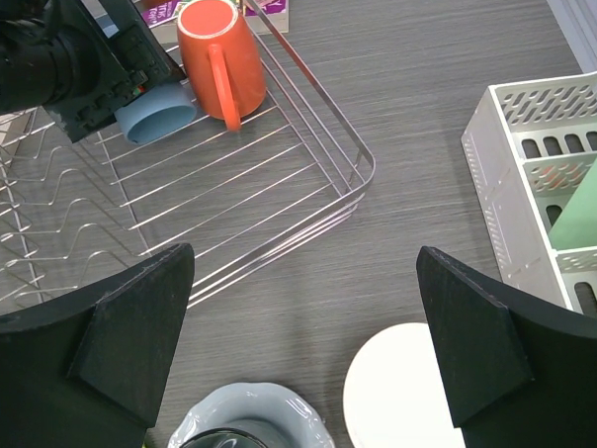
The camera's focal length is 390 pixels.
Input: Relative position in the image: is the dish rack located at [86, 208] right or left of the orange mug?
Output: Left.
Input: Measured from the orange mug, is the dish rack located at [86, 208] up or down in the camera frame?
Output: Down.
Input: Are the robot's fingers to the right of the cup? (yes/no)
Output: Yes.
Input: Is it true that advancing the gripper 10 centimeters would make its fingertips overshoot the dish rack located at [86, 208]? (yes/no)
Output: No.
